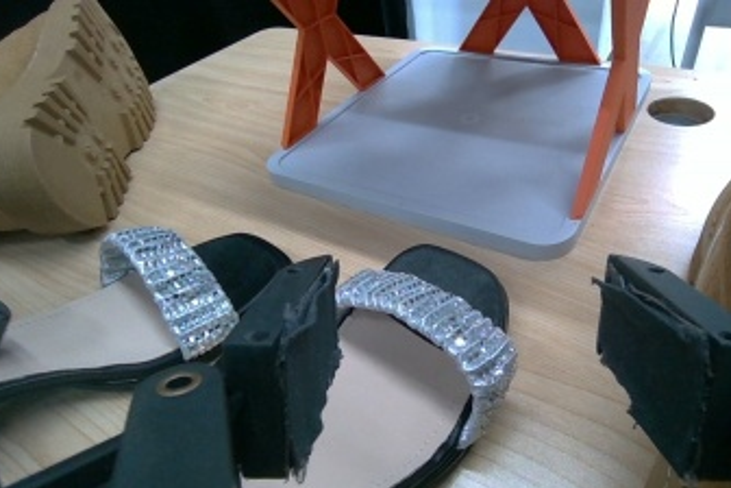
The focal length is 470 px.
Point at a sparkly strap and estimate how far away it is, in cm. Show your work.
Location: (436, 312)
Opposite edges: (381, 271), (495, 406)
Size in pixels = sqrt((495 - 381)^2 + (406 - 271)^2) = 177 px
Physical size ≈ 7.9 cm
Distance = focal length * physical size / size in pixels = 470 * 7.9 / 177 = 21.0 cm
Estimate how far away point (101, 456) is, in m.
0.06
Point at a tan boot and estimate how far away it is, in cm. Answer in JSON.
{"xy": [62, 114], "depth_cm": 32.2}
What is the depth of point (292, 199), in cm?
34.7
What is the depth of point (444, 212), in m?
0.30
